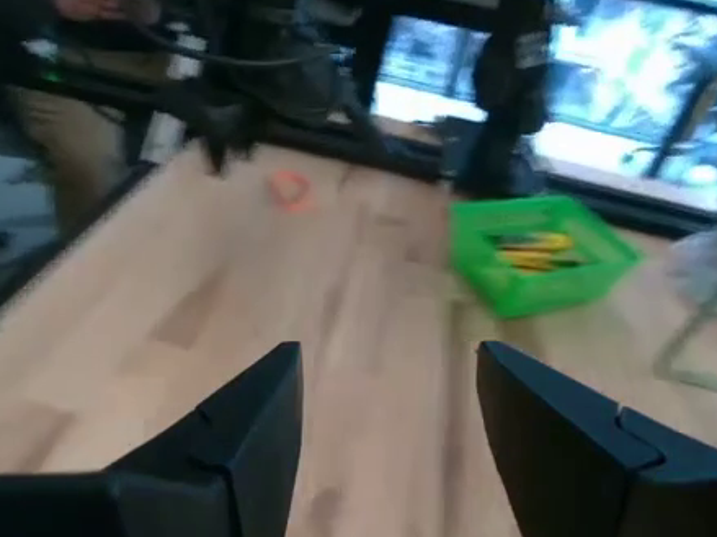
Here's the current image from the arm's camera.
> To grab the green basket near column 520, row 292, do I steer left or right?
right
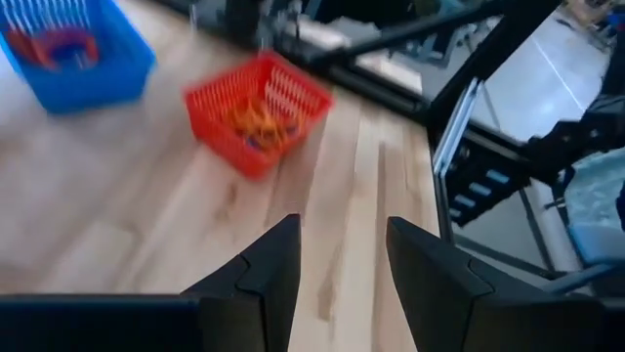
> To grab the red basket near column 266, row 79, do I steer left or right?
left
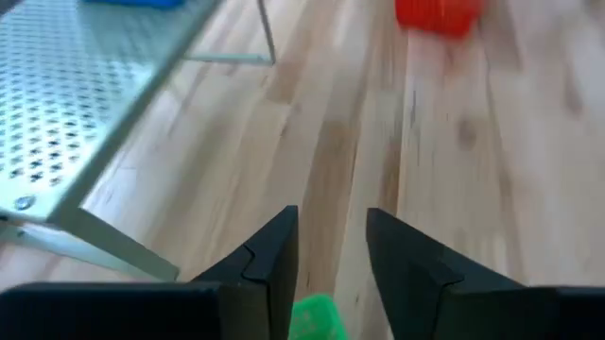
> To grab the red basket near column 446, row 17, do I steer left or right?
right
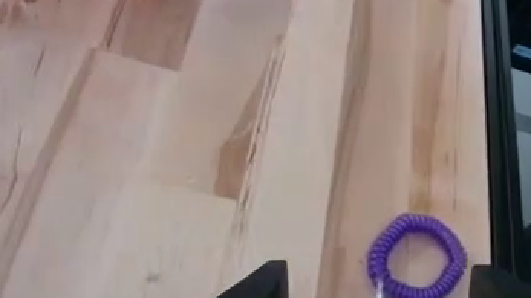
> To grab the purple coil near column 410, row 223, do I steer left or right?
right
